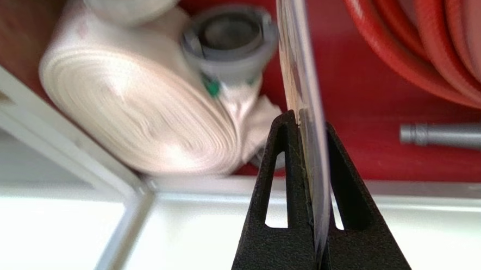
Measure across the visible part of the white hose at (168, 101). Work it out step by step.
True size ≈ 29.3 cm
Opposite edges: (64, 10), (241, 164)
Size in the image = sqrt((241 - 64)^2 + (164 - 10)^2) = 235 px
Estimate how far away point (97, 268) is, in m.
0.486
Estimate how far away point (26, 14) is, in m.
0.388
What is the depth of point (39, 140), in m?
0.437
